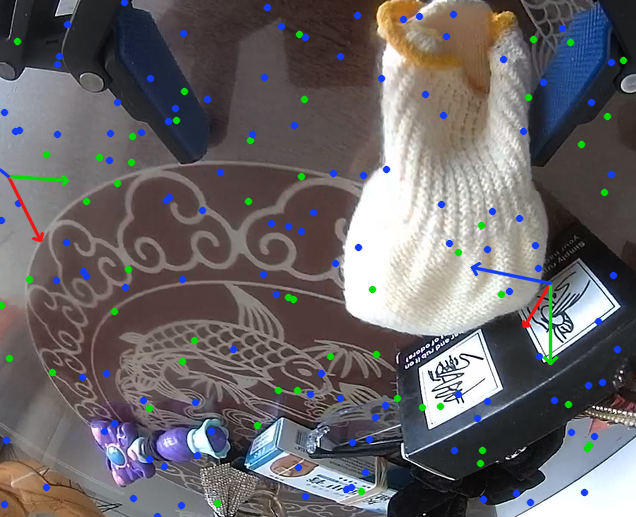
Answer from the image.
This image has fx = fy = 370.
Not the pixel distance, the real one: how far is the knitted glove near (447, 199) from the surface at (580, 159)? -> 3.1 inches
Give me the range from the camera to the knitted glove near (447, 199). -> 3.0 inches
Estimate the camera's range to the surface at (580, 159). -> 4.2 inches
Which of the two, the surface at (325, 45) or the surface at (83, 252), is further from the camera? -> the surface at (83, 252)
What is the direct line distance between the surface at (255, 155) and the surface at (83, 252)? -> 3.9 inches
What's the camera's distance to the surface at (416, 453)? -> 4.3 inches
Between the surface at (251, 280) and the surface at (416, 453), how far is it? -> 3.6 inches
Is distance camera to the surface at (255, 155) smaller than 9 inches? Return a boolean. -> true
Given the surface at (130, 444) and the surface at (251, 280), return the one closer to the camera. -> the surface at (251, 280)
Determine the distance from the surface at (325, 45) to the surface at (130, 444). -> 10.3 inches
